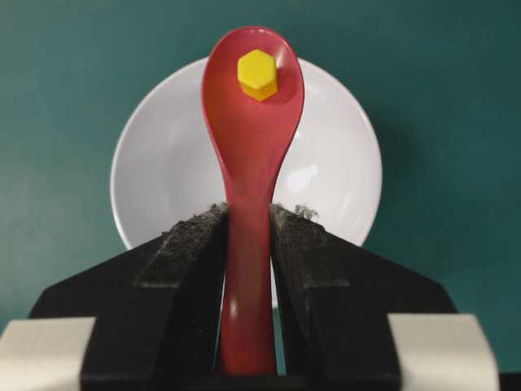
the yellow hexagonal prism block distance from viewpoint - 0.175 meters
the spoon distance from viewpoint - 0.176 meters
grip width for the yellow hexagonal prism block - 0.013 meters
